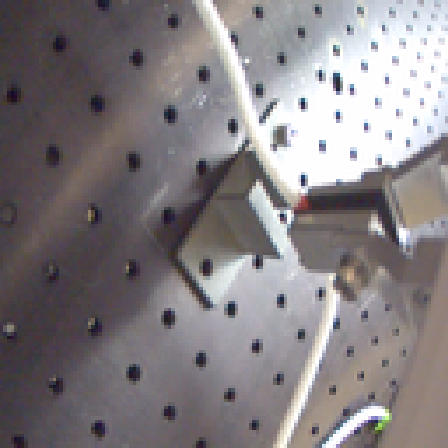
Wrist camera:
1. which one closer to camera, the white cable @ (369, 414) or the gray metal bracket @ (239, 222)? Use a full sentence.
Of the white cable @ (369, 414) and the gray metal bracket @ (239, 222), the lower depth value goes to the gray metal bracket.
